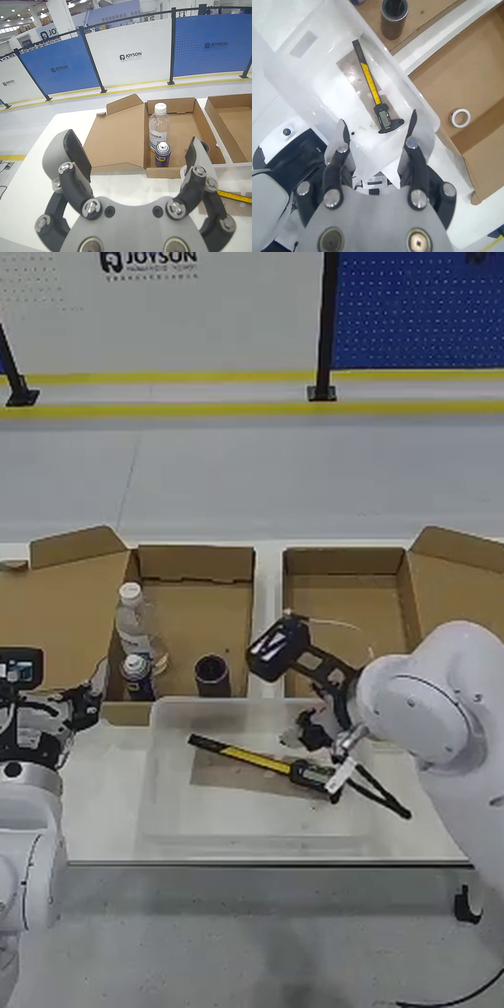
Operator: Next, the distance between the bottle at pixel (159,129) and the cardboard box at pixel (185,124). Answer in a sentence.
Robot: The bottle at pixel (159,129) and the cardboard box at pixel (185,124) are 0.22 meters apart.
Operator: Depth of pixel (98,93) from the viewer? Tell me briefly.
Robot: Along the camera's viewing axis, pixel (98,93) is 2.56 meters out.
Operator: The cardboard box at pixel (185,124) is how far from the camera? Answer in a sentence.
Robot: Looking through the camera, the cardboard box at pixel (185,124) is about 0.46 meters away.
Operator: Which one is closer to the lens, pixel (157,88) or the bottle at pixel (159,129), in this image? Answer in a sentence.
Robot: Between pixel (157,88) and the bottle at pixel (159,129), the one closer to the camera is the bottle at pixel (159,129).
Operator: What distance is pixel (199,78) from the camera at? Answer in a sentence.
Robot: Judging by eye, pixel (199,78) is 2.24 meters from the camera.
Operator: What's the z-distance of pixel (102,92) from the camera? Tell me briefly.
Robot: The z-distance from the camera to pixel (102,92) is 2.54 meters.
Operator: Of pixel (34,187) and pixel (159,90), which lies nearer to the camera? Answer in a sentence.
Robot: Between pixel (34,187) and pixel (159,90), the one that comes first in depth is pixel (34,187).
